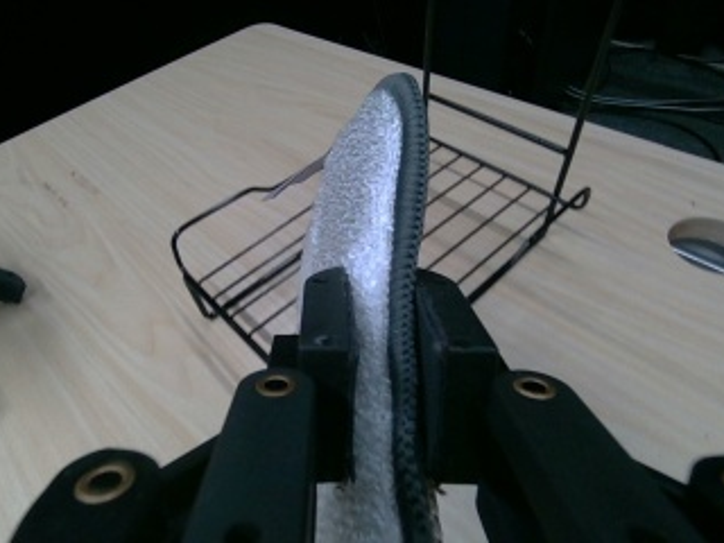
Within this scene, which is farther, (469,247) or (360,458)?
(469,247)

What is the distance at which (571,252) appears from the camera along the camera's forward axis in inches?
12.40

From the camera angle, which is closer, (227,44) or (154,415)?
(154,415)

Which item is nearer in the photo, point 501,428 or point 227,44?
point 501,428

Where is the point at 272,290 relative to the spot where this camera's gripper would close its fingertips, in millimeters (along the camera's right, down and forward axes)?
(-58, 6, 198)

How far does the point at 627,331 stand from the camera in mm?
274

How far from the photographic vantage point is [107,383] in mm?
273

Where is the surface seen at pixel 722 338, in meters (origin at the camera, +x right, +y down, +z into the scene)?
(0.187, 0.035, 0.268)

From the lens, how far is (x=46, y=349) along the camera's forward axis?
0.292 meters

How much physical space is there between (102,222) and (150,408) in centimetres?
18.0

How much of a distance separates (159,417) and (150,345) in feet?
0.165

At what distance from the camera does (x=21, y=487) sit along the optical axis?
23.6cm

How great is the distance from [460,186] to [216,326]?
0.199 metres

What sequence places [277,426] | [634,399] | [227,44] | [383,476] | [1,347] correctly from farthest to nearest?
[227,44] > [1,347] > [634,399] > [383,476] > [277,426]

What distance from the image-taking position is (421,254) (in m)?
0.323

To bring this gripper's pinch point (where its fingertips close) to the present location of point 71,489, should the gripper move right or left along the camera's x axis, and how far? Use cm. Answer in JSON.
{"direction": "left", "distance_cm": 3.3}

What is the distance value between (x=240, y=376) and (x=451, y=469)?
0.692 ft

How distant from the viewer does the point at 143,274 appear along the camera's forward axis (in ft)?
1.075

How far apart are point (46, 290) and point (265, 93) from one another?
0.279 meters

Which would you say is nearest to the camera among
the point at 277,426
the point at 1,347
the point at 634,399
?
the point at 277,426

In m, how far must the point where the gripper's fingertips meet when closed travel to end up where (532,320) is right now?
0.196

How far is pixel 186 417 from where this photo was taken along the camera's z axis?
10.06 inches

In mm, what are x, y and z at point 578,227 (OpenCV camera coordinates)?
(140, -29, 330)

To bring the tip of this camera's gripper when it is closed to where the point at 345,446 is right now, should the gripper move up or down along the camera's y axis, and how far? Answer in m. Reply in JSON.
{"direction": "down", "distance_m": 0.021}

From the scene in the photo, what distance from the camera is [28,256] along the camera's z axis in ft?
1.149

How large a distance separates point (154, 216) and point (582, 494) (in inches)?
14.63

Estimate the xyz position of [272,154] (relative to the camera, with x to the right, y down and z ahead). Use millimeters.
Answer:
(-76, -99, 412)
